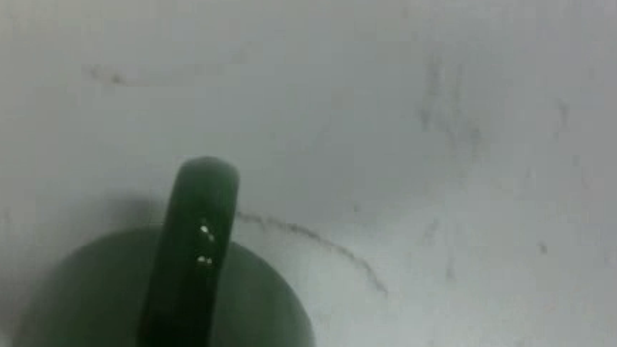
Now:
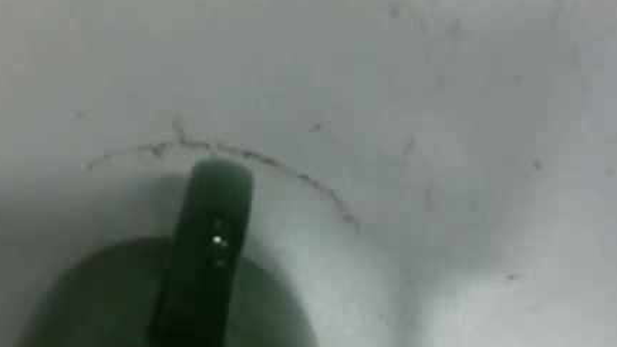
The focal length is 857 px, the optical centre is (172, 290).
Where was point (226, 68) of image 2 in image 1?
[279, 154]
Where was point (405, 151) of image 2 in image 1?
[431, 231]
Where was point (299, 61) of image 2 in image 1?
[342, 151]
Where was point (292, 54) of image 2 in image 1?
[336, 145]
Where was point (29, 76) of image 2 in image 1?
[108, 153]
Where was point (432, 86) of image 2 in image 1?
[456, 176]
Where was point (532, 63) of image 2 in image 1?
[542, 161]
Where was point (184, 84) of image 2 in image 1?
[241, 165]
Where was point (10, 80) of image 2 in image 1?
[92, 155]
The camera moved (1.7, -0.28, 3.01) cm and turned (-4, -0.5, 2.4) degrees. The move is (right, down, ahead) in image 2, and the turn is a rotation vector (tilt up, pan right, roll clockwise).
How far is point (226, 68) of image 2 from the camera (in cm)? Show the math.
In image 1: (279, 154)
Lens distortion: small
With the camera's turn undone = (279, 154) rotated by (4, 0.5, -2.4) degrees = (281, 87)
Disparity in x = 281 − 226 = 55 px
Pixels from centre = 281 − 172 = 109 px
Depth = (focal length × move right − pixels from centre × move ahead) ÷ disparity = (857 × 1.7 − 109 × 3.01) ÷ 55 = (1456.9 − 328.09) ÷ 55 = 1128.81 ÷ 55 = 20.5 cm
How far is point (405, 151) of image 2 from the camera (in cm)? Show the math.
In image 1: (431, 231)
Lens distortion: small
With the camera's turn undone = (431, 231) rotated by (4, 0.5, -2.4) degrees = (437, 159)
Disparity in x = 437 − 405 = 32 px
Pixels from centre = 437 − 172 = 265 px
Depth = (focal length × move right − pixels from centre × move ahead) ÷ disparity = (857 × 1.7 − 265 × 3.01) ÷ 32 = (1456.9 − 797.65) ÷ 32 = 659.25 ÷ 32 = 20.6 cm
